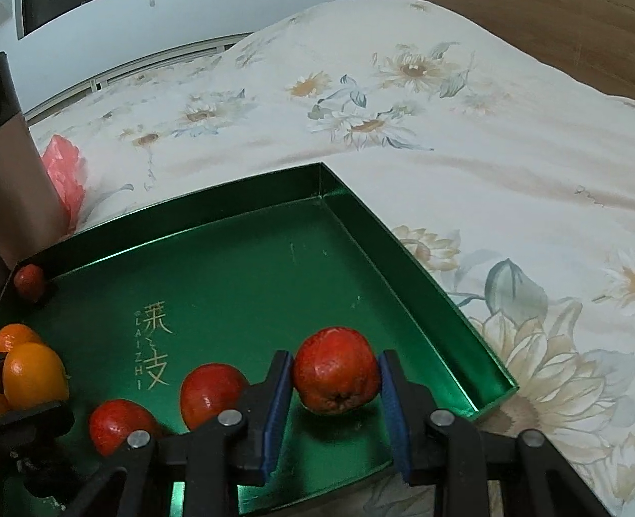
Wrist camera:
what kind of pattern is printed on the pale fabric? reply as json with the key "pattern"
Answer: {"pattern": "flowers and leaves"}
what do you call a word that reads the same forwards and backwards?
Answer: it's called a palindrome.
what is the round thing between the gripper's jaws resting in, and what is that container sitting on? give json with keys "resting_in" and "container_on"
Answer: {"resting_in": "green tray", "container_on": "floral fabric"}
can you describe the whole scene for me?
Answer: a shiny green box or tray with gold writing sits on pale fabric printed with flowers, holding several red and orange fruits. black gripper jaws with blue inner pads reach in from the bottom, on either side of a red fruit. there's also a brownish cylinder-like object and some pink plastic-looking material at the left edge.
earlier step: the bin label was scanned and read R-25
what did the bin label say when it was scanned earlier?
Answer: it read R-25
Depth to the red fruit seen at (x=336, y=376), please. (Unit: inches) Use a full sentence.
Answer: Measured from the camera, the red fruit seen at (x=336, y=376) is 3.9 inches away.
